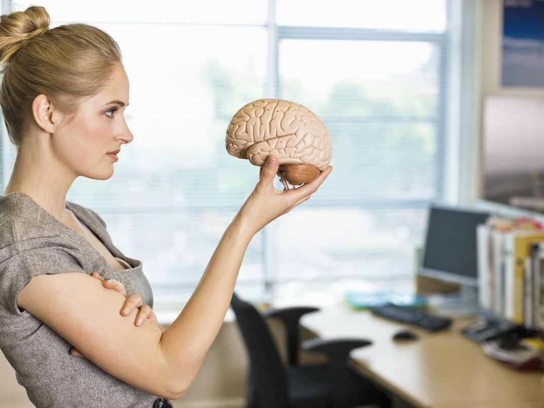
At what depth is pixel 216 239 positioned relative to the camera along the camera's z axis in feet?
11.2

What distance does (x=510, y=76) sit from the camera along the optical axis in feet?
10.8

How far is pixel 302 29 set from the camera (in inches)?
132

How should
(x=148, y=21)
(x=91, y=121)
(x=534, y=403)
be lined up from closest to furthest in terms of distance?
1. (x=91, y=121)
2. (x=534, y=403)
3. (x=148, y=21)

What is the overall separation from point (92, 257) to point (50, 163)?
0.64ft

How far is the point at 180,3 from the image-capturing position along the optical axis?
10.6ft

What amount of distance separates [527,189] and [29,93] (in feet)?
8.34

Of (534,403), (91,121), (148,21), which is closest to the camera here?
(91,121)

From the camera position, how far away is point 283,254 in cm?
347

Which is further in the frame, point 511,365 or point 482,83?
point 482,83

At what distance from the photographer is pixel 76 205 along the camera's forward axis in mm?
1395

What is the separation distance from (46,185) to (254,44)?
2371 mm

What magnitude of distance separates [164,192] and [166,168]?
0.43 ft

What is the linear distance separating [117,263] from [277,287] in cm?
221

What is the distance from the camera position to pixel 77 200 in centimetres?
322

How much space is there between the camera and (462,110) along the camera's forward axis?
11.6 ft

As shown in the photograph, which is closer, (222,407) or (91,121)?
(91,121)

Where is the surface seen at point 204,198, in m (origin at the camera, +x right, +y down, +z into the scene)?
(-0.37, -0.03, 3.36)

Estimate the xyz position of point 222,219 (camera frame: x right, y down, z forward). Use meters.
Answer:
(-0.27, 0.08, 3.39)

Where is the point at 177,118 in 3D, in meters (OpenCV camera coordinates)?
(-0.51, -0.46, 3.29)

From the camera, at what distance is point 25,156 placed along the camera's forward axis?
114cm

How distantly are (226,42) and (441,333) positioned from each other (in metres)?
1.86

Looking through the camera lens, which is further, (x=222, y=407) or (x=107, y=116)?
(x=222, y=407)
